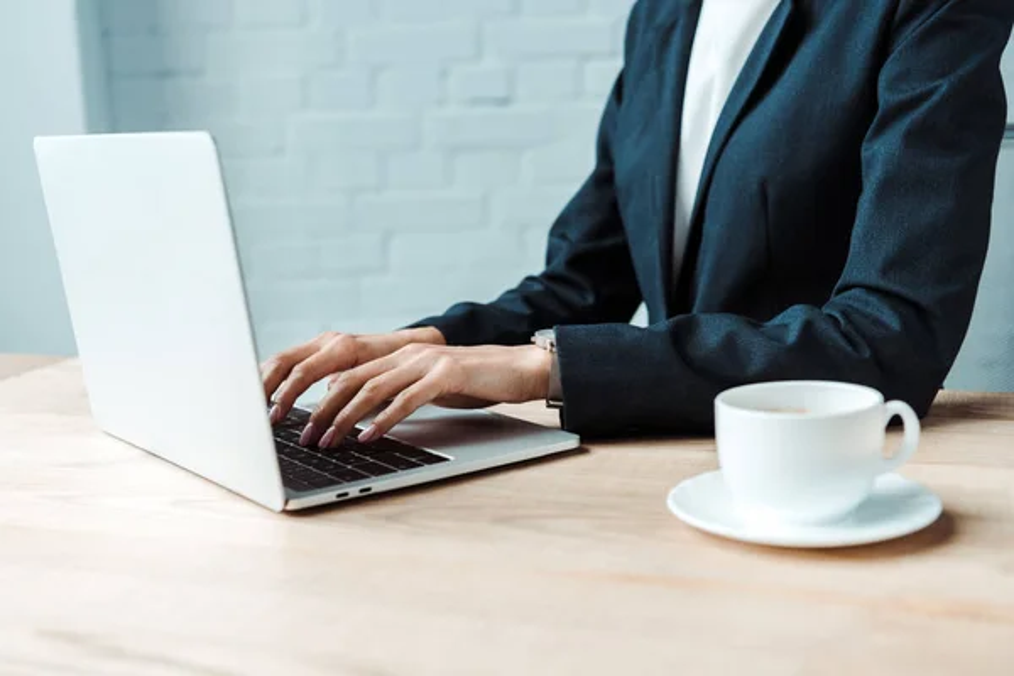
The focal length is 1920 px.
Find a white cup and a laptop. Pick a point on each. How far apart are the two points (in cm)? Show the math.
White cup: pixel (806, 448), depth: about 99.4 cm
Laptop: pixel (208, 335), depth: about 107.2 cm
Difference in the image plane: about 32.7 cm
Depth difference = 107.2 - 99.4 = 7.8 cm
Distance = sqrt(difference in the image plane^2 + depth difference^2) = sqrt(32.7^2 + 7.8^2) = 33.6 cm
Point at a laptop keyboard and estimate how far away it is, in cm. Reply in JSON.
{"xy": [342, 458], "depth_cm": 117.3}
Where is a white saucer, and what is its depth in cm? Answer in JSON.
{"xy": [854, 529], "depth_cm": 100.7}
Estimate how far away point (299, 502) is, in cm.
107.9
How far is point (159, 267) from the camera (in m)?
1.10
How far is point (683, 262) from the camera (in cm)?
157.5
